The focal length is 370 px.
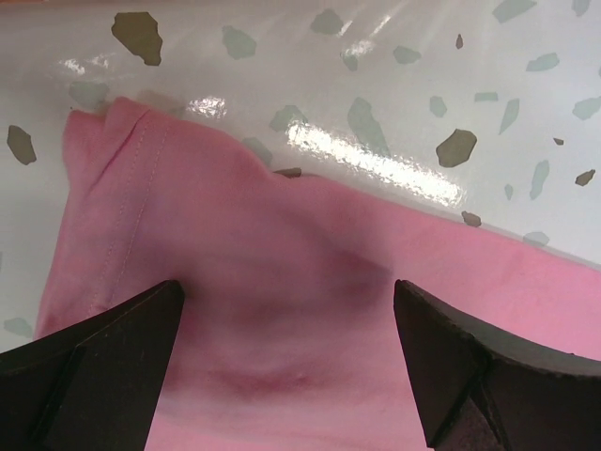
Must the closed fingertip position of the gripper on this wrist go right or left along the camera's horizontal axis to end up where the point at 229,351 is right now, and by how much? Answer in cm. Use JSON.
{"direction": "left", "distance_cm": 2.5}

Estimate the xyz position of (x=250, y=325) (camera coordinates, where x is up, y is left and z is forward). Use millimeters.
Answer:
(-41, 24, 157)

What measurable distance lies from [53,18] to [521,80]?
180 millimetres

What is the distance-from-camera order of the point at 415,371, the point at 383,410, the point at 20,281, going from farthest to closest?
the point at 383,410 → the point at 20,281 → the point at 415,371

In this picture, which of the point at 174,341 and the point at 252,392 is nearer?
the point at 174,341

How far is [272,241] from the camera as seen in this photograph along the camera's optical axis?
15.0 cm

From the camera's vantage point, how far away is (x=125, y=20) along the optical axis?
12.7cm

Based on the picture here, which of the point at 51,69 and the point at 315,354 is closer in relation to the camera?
the point at 51,69

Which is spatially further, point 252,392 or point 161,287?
point 252,392

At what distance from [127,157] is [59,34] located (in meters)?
0.046

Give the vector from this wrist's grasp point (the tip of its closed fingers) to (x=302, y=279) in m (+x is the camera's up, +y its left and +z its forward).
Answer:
(0.003, -0.007, 0.007)

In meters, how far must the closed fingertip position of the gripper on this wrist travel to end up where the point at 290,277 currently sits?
0.007

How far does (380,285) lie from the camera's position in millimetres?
161

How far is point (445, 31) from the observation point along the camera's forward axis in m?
0.143

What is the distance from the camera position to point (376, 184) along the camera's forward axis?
15.4 centimetres

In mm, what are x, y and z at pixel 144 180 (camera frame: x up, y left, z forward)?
(18, 61, 137)

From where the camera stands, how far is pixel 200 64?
5.27 inches

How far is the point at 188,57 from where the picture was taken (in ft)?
0.436

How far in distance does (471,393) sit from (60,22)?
0.169 metres

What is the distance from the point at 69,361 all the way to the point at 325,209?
0.100 meters

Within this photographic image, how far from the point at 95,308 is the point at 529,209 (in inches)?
7.59

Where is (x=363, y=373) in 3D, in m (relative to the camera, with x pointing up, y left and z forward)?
(-0.067, -0.026, 0.169)

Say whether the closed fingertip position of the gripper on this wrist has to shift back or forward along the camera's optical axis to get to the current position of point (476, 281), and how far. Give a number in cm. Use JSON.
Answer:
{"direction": "forward", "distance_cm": 2.1}

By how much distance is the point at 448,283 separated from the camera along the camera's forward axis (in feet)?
0.547

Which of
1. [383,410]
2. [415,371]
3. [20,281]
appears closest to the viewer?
[415,371]

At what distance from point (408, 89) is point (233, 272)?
0.103 meters

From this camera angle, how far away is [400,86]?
0.146m
